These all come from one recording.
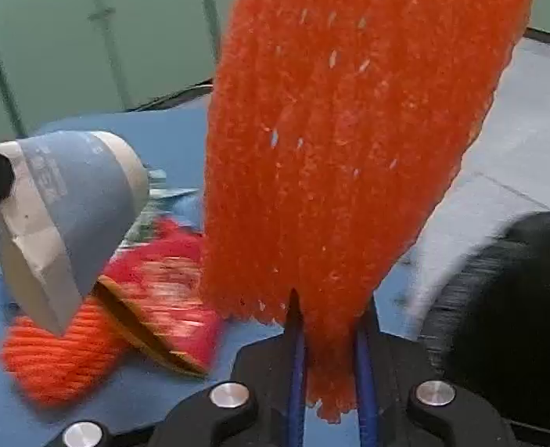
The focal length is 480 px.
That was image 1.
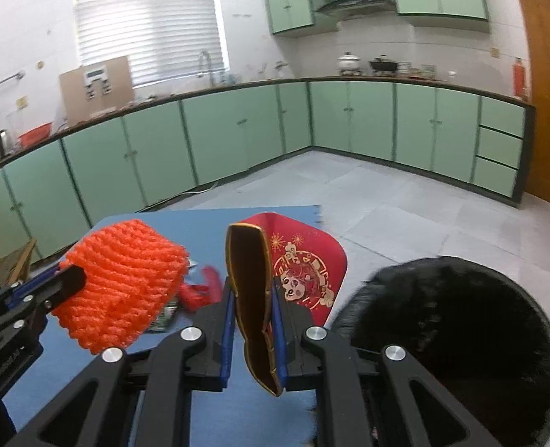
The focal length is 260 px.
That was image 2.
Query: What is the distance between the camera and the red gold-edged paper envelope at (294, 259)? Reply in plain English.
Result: Depth: 155 mm.
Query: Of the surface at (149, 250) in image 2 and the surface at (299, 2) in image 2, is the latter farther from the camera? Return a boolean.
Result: True
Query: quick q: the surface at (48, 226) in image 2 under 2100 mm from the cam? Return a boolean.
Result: True
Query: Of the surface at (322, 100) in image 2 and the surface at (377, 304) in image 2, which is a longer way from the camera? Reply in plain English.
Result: I think the surface at (322, 100) in image 2.
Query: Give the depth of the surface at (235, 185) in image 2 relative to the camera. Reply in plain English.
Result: About 2060 mm from the camera.
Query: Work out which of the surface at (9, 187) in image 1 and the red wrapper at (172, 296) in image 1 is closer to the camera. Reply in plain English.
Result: I'd say the surface at (9, 187) in image 1.
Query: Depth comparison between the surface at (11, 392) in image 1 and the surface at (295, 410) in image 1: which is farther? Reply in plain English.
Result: My answer is the surface at (11, 392) in image 1.
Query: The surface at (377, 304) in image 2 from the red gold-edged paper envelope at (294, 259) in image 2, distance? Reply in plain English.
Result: Around 193 mm, point to point.
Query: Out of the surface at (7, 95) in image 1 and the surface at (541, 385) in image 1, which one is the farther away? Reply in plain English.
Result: The surface at (7, 95) in image 1 is further away.
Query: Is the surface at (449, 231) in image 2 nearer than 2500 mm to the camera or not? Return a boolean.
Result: True
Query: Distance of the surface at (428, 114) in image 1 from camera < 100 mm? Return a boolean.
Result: True
